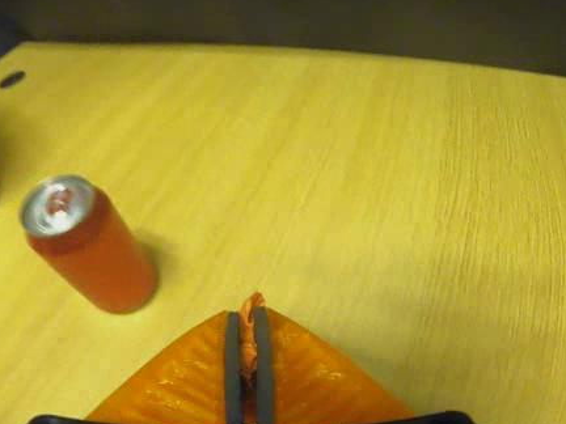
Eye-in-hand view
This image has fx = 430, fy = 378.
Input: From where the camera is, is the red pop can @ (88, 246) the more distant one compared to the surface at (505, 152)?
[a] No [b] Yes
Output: [a] No
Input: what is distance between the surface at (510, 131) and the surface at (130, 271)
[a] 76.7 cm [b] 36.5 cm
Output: [b] 36.5 cm
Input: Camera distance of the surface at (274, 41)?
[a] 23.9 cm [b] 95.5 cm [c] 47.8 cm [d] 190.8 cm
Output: [c] 47.8 cm
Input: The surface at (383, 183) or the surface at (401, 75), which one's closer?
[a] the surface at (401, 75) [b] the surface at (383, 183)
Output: [b] the surface at (383, 183)
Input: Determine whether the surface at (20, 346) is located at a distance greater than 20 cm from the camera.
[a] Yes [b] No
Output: [a] Yes
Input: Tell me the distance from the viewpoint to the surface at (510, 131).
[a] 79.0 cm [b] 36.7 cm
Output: [b] 36.7 cm
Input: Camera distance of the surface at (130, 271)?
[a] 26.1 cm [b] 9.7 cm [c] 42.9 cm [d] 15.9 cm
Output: [a] 26.1 cm
